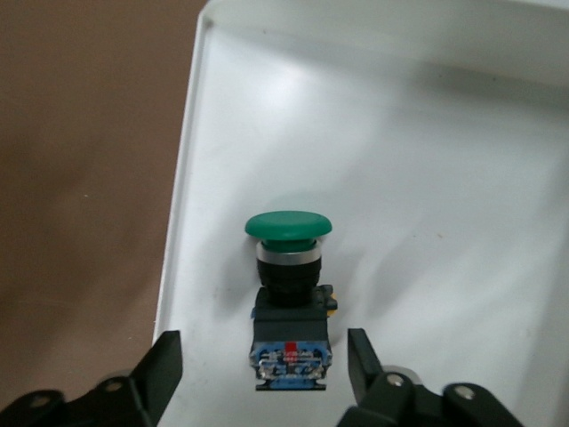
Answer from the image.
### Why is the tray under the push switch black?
The tray isn't black; it is white.

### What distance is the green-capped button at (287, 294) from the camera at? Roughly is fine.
0.18 m

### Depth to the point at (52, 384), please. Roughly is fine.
0.27 m

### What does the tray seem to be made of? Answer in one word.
Plastic

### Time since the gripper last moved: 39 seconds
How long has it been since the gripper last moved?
39 seconds

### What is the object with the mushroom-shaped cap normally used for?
It is a push-button switch, normally pressed to control a machine or electrical circuit.

